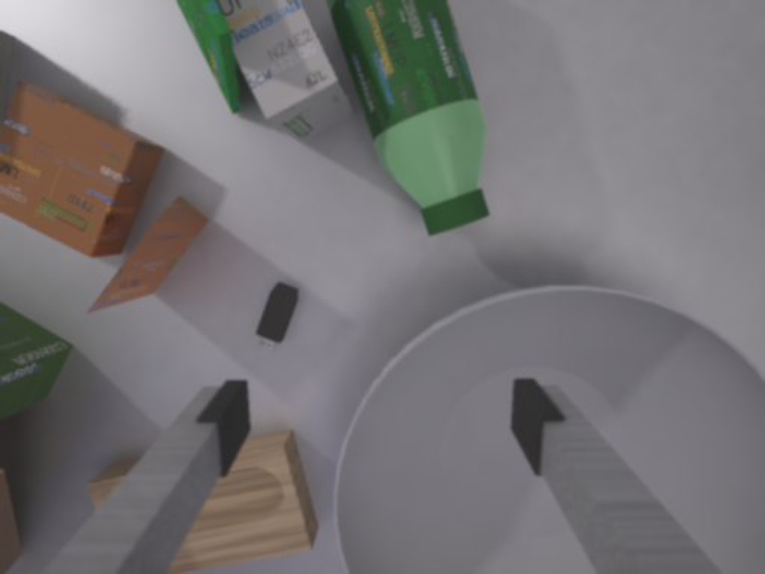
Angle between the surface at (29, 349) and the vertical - 0°
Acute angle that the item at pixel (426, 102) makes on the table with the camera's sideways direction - 71°
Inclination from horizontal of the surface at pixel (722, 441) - 46°
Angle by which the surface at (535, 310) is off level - 44°
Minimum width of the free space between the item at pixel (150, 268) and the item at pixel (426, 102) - 0.097 m
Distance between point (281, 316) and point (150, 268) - 0.068 m
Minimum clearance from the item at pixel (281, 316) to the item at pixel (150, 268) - 0.050 m
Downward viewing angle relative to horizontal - 81°
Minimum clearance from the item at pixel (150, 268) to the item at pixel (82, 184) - 0.006 m
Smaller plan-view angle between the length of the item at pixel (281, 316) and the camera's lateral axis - 69°
